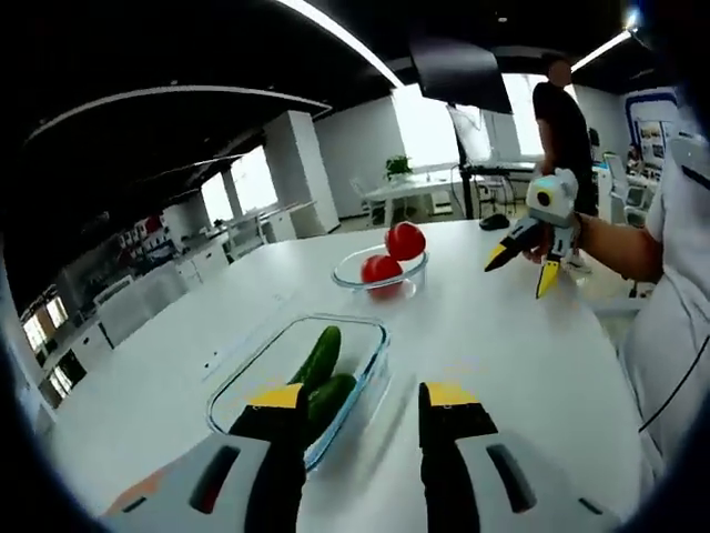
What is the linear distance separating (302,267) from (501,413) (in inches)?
24.43

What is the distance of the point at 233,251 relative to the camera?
2272 mm

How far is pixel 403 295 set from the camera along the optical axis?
0.404 m

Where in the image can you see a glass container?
(291,382)

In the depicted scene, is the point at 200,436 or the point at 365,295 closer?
the point at 200,436

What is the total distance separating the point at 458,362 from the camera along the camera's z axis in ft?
0.785

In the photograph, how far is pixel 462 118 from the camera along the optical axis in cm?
76.0

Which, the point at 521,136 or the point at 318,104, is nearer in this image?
the point at 521,136

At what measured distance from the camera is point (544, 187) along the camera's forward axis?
24.7 cm

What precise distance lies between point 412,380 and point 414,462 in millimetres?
99

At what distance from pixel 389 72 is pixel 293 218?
295.0 cm

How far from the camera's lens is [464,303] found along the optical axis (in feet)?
1.105

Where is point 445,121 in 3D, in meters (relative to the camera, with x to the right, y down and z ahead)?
(1.558, -2.785, 3.583)

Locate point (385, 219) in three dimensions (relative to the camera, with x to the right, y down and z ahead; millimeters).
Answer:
(227, -500, 2292)

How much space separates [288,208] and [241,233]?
3.483 ft

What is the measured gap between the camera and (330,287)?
1.668ft

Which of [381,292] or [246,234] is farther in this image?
[246,234]

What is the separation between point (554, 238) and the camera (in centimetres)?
26.2
